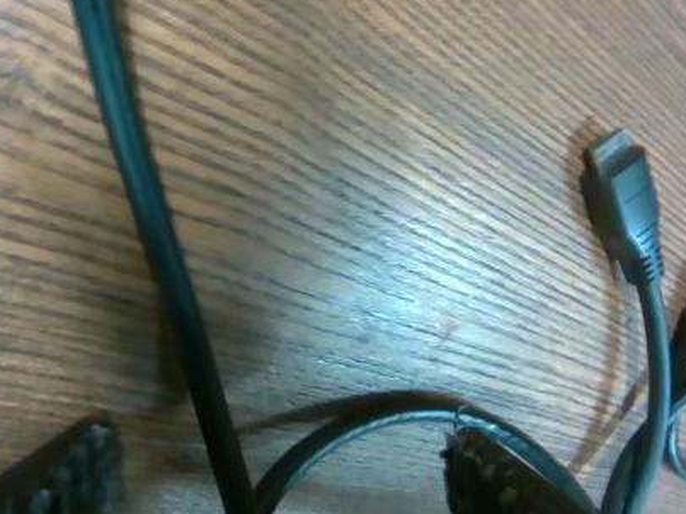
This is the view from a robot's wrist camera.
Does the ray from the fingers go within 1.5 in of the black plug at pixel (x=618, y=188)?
No
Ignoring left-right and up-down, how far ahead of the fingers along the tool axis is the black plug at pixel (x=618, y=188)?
Approx. 6.0 cm.
